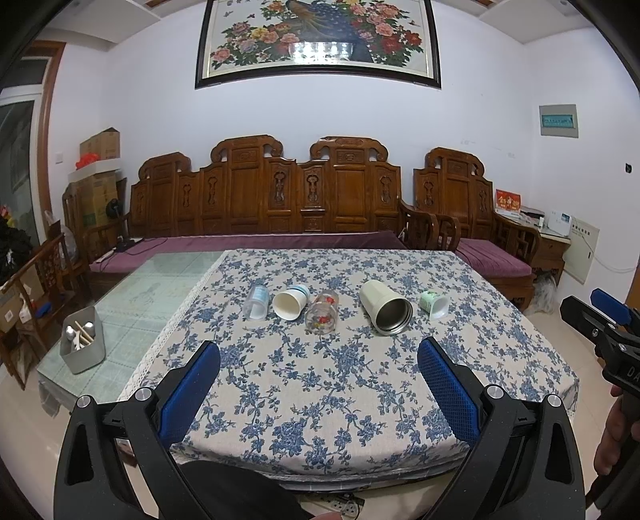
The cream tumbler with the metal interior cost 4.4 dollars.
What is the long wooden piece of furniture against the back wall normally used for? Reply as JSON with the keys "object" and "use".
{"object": "wooden sofa", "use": "sitting on"}
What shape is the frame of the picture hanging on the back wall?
A wide rectangle
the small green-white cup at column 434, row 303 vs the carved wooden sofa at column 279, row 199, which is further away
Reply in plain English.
I'd go with the carved wooden sofa.
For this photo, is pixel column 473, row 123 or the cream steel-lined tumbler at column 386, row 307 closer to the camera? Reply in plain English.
The cream steel-lined tumbler at column 386, row 307 is nearer.
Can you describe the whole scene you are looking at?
I'm looking at a living room with a table in front of me, covered by a blue and white floral cloth with several cups and small containers on it. Behind it are a carved wooden sofa and a matching armchair with purple cushions, and a framed flower picture hangs on the white wall. Black grippers with blue pads reach in from the edges of my view.
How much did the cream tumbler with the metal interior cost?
The cream tumbler cost 4.4 dollars.
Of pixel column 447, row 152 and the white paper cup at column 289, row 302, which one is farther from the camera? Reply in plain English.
Pixel column 447, row 152 is the more distant one.
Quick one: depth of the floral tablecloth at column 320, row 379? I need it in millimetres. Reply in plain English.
404 millimeters.
